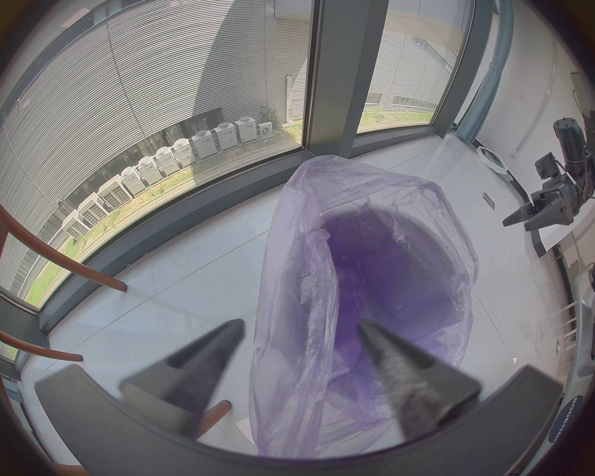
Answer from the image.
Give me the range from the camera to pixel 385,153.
72.7 centimeters.
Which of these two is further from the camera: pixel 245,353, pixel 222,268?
Pixel 222,268.
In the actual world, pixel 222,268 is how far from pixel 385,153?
88.0 centimeters.
